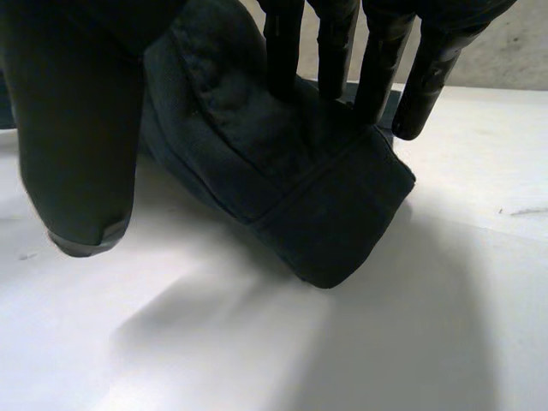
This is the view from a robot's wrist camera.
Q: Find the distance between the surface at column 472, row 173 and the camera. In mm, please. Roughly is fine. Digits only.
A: 246
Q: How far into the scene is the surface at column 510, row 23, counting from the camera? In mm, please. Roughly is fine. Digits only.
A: 544
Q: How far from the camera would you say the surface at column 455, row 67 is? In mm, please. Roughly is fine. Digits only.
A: 605
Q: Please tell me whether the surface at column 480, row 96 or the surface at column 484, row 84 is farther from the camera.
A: surface at column 484, row 84
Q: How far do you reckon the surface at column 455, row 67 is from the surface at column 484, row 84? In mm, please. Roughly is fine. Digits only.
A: 57
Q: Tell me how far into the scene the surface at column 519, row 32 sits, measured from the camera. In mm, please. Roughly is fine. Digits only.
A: 543
